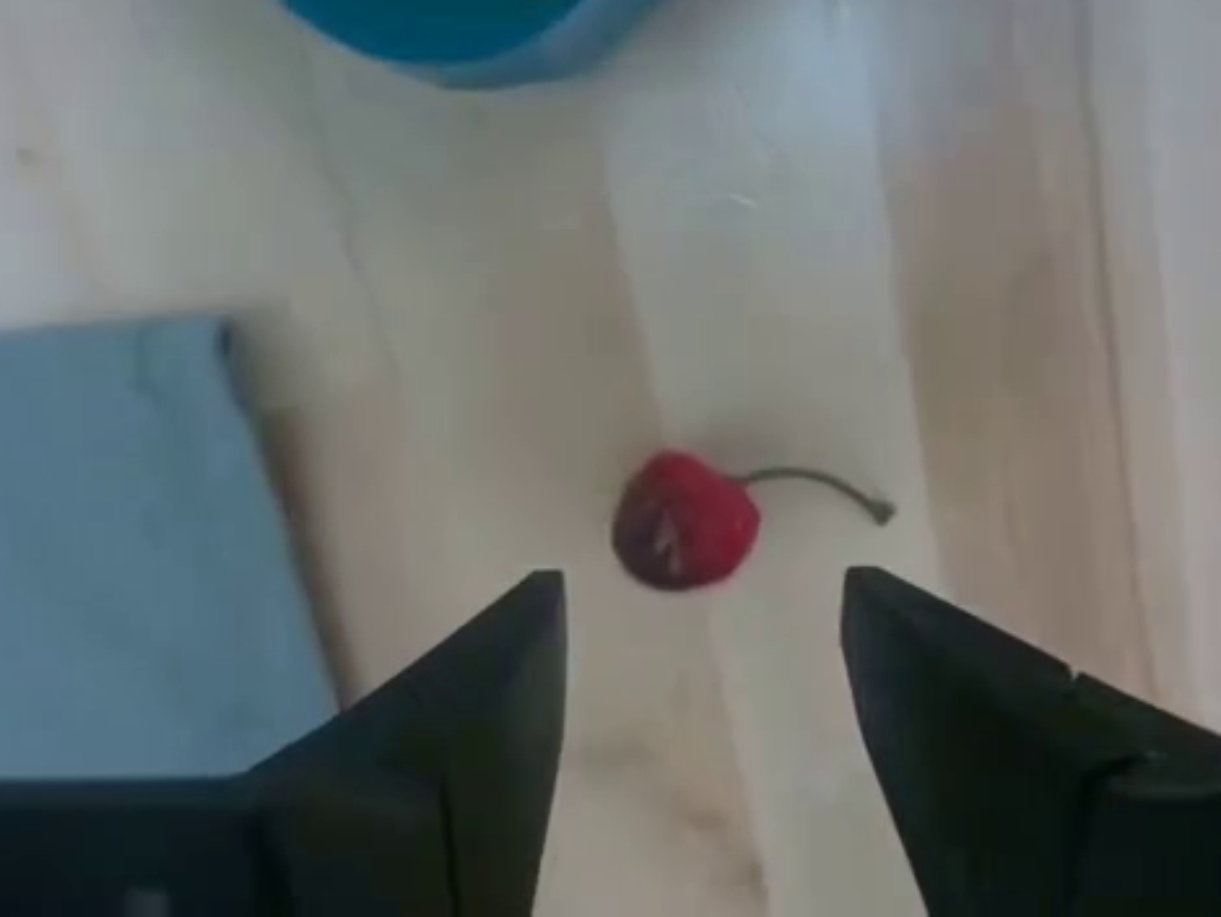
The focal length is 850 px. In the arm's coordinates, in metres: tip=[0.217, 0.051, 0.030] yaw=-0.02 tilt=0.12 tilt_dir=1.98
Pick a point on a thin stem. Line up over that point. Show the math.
Thin stem: at (775, 474)
Where the gripper would land: (699, 501)
Offset right in the picture ≈ 0.014 m
Offset up in the picture ≈ 0.003 m
Picture right, in the arm's axes = (cos(yaw), sin(yaw)) = (cos(-0.02), sin(-0.02)) = (1.000, -0.020)
Picture up, in the arm's axes = (-sin(yaw), cos(yaw)) = (0.020, 1.000)
Move = offset right × picture right + offset up × picture up = 0.014 × (1.000, -0.020) + 0.003 × (0.020, 1.000) = (0.014, 0.003) m
Goal = tip + move = (0.217, 0.051) + (0.014, 0.003) = (0.231, 0.054) m
Distance to move = √(0.014² + 0.003²) = 0.014 m
Already lined up (within 0.02 m)? 0.014 < 0.02, so yes
